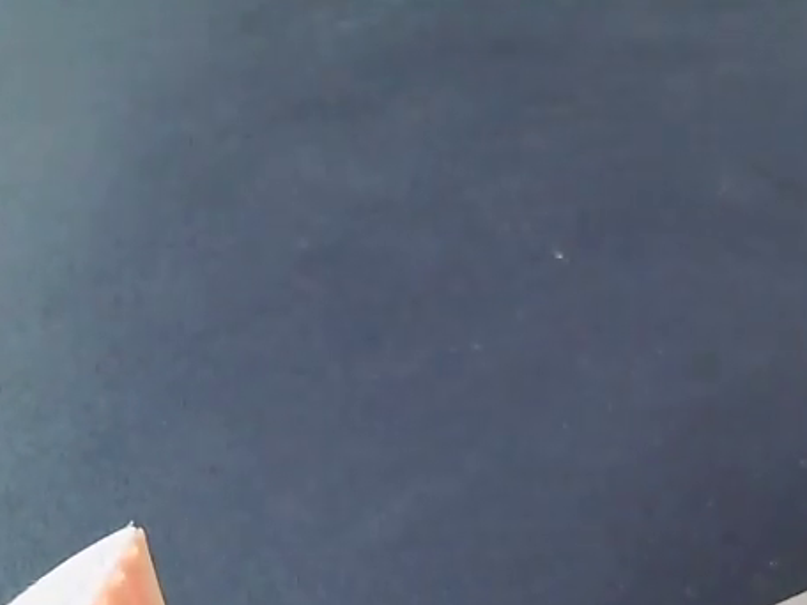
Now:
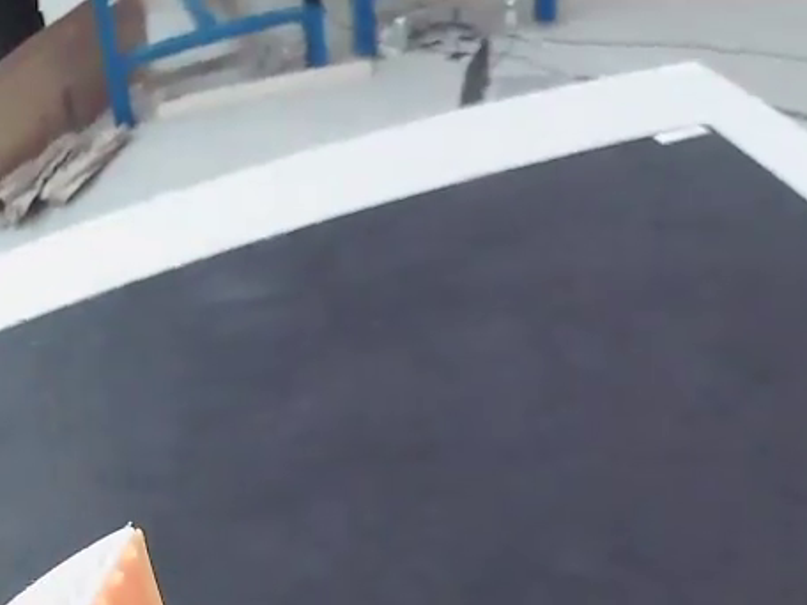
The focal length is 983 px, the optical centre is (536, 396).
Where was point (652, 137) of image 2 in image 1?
out of view
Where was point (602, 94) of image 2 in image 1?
out of view
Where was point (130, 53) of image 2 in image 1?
out of view
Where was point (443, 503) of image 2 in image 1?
[549, 103]
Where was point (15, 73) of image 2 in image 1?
out of view
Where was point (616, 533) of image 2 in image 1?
[778, 154]
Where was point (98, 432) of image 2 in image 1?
[106, 50]
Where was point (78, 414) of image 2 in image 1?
[84, 34]
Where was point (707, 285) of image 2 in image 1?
out of view
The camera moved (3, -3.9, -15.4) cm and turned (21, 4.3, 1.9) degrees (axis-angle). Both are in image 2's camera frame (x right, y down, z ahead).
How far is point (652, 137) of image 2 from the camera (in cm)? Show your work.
Match in image 1: out of view, so can't triangulate
Estimated depth ≈ 105.6 cm
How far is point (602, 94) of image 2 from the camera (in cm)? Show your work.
Match in image 1: out of view, so can't triangulate
Estimated depth ≈ 114.4 cm
